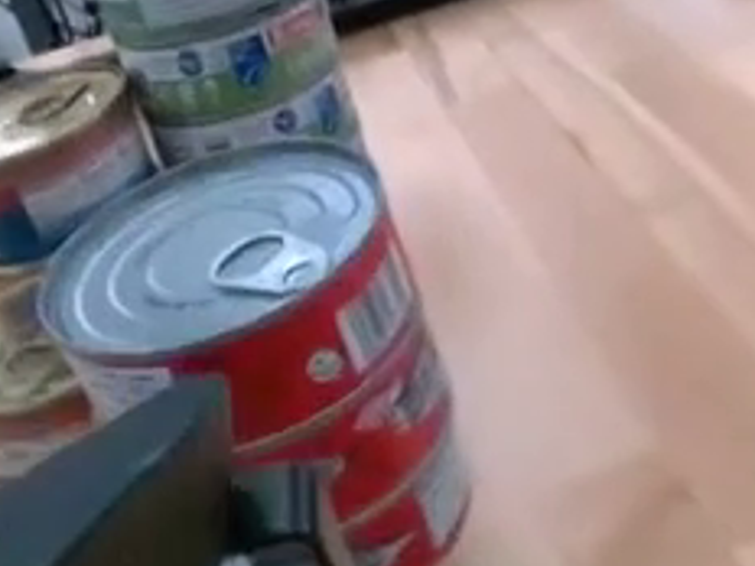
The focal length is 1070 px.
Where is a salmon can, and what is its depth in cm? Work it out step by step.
Pixel: (229, 281)
Edges: (79, 376), (387, 222)
Apparent span = √((387 - 79)² + (376 - 222)²) = 344 px
Actual span ≈ 7.9 cm
Depth = focal length × actual span / apparent span = 1070 × 7.9 / 344 = 24.6 cm
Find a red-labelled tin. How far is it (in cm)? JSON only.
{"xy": [372, 434], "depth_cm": 25.6}
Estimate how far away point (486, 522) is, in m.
0.338
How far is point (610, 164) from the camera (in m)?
0.512
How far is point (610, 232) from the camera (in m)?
0.462
